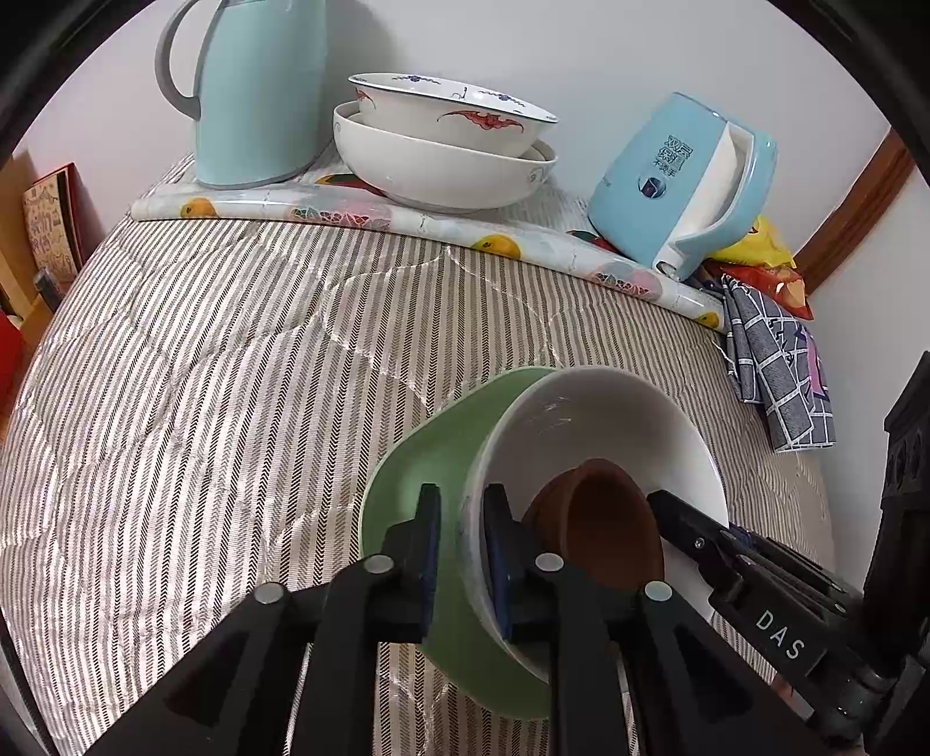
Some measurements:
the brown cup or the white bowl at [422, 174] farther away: the white bowl
